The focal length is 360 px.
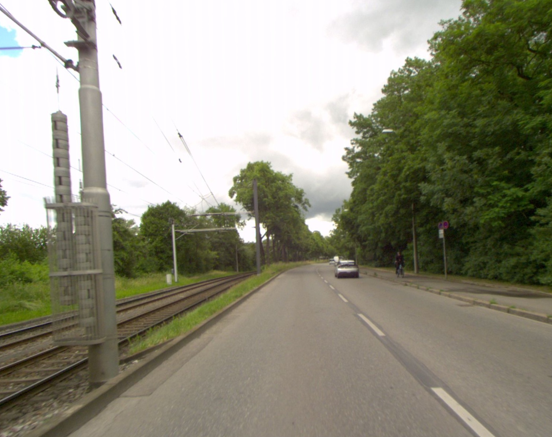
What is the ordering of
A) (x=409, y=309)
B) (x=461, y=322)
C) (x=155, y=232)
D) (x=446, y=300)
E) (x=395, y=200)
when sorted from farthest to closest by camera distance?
(x=155, y=232)
(x=395, y=200)
(x=446, y=300)
(x=409, y=309)
(x=461, y=322)

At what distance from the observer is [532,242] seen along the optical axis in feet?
42.1

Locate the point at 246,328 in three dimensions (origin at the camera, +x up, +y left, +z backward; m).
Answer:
(-2.77, 0.69, -8.83)

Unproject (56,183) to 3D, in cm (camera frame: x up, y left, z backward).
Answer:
(43, 288, -511)

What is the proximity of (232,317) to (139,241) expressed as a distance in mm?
43469

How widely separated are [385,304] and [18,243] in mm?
34460

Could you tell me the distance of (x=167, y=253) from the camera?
168 feet

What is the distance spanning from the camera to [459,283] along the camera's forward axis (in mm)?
18184

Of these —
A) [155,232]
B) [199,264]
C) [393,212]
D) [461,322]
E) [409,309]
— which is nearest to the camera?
[461,322]

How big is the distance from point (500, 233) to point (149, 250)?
44.3 metres

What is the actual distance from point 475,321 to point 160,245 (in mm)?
45406

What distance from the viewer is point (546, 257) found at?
11.0 metres

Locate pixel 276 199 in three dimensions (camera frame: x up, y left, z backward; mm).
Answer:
(2190, -364, -46065)

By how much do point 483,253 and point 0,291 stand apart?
953 inches

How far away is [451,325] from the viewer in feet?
28.3

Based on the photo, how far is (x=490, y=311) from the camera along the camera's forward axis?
980 cm

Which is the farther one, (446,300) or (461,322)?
(446,300)

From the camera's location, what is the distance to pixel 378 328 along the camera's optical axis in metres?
8.53

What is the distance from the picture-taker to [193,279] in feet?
159

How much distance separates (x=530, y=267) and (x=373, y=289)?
882cm

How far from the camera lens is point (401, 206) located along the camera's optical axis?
21.2m

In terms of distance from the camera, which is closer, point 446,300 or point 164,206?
point 446,300

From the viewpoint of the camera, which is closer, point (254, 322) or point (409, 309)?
point (254, 322)
